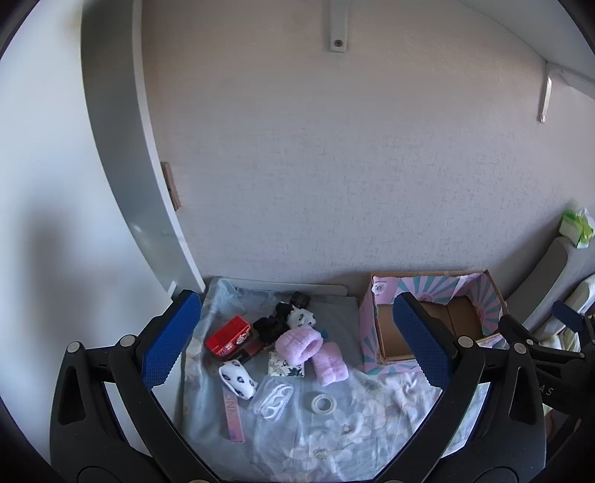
How far off is the flowered cloth at (334, 427) from pixel (180, 393)? Use centimetres. Number only.
Answer: 30.3
How far off is pixel (436, 119) from pixel (282, 102)? Use centimetres. Number only.
Answer: 20.7
How far off is pixel (187, 352) from pixel (194, 86)? Use centimetres. Number only.
Answer: 46.6
How far off is pixel (389, 121) from pixel (248, 191)? Use centimetres. Number only.
Answer: 23.1
Tell me the distance between the camera and pixel (187, 352). Use centimetres. Number only.
Answer: 37.9
How far from the camera would you say the flowered cloth at (334, 427) is? Use centimetres. Number only.
Answer: 30.6
Given pixel (180, 393) and pixel (389, 121), return the one farther from the camera.
Answer: pixel (180, 393)
